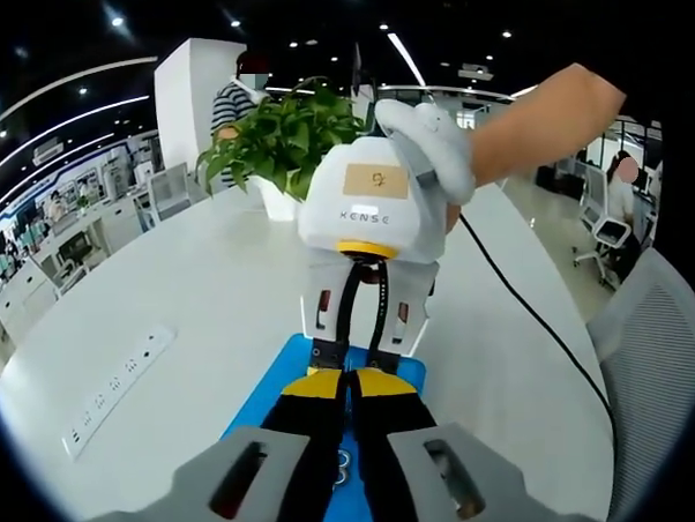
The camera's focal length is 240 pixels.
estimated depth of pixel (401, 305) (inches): 5.9
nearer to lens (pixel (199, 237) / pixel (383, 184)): pixel (383, 184)
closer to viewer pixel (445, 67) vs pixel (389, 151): pixel (389, 151)
